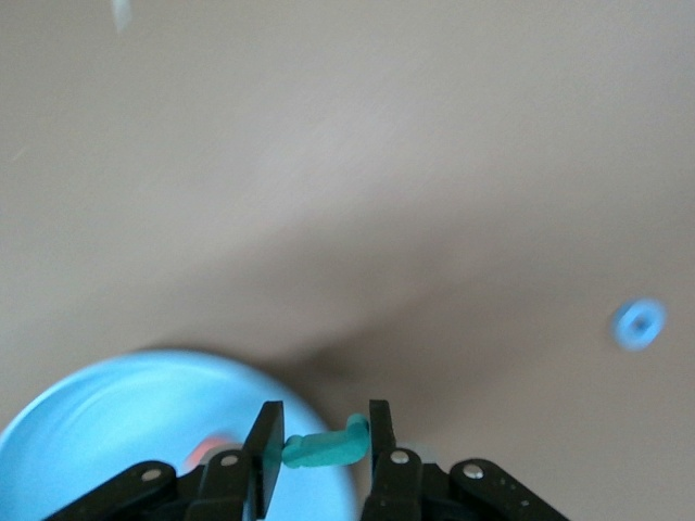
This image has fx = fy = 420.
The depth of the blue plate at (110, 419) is 235 mm.
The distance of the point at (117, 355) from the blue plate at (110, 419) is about 36 mm.
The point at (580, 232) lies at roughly 238 mm from the camera.
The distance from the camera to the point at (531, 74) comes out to 225 mm.
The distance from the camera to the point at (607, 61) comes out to 226 mm.
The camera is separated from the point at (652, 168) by 235 mm.
